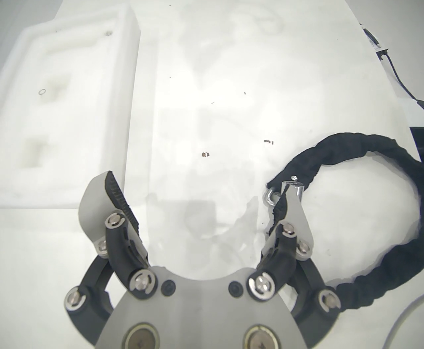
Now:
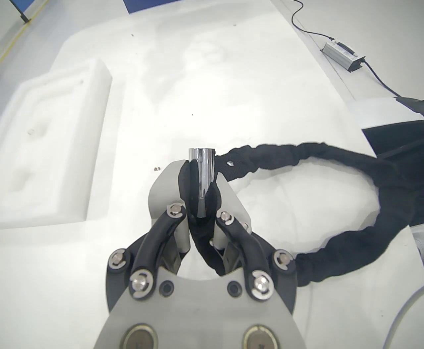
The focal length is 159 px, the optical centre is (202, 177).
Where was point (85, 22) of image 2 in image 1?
out of view
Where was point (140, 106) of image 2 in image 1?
[180, 73]
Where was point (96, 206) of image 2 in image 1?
[134, 190]
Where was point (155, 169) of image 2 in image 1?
[203, 154]
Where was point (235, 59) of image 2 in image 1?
[292, 33]
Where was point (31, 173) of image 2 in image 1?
[50, 144]
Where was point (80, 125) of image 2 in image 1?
[112, 89]
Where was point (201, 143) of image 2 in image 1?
[255, 130]
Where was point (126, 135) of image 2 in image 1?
[164, 108]
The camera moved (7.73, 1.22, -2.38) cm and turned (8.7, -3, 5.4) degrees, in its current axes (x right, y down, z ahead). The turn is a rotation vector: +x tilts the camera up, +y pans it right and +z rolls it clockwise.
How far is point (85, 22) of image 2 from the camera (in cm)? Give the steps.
Match in image 1: out of view, so can't triangulate
Estimated depth ≈ 180.3 cm
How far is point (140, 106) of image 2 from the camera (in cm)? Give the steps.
Match in image 1: (180, 73)
Lens distortion: small
Without the rotation = (180, 73) rotated by (-8.7, 3, -5.4) degrees = (182, 107)
Parallax in x = 182 - 140 = 42 px
Pixels from centre = 182 - 202 = -20 px
Depth = (focal length * move right - pixels from centre * move ahead) / parallax = (159 * 7.73 - (-20) * (-2.38)) / 42 = (1229.07 - 47.6) / 42 = 1181.47 / 42 = 28.1 cm
